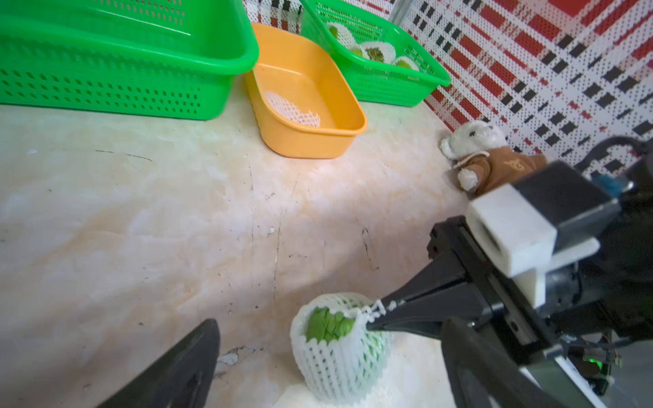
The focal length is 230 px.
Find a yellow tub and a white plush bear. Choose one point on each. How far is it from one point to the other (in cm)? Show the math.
Yellow tub: pixel (296, 71), depth ~ 45.9 cm
White plush bear: pixel (490, 166), depth ~ 47.3 cm
Offset across the image ~ 43.6 cm
Depth offset = 47.3 - 45.9 = 1.4 cm
Straight-line distance = sqrt(offset across the image**2 + depth offset**2) = sqrt(43.6**2 + 1.4**2) = 43.6 cm
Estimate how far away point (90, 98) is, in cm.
23.3
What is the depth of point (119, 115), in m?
0.261
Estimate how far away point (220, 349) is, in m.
0.186
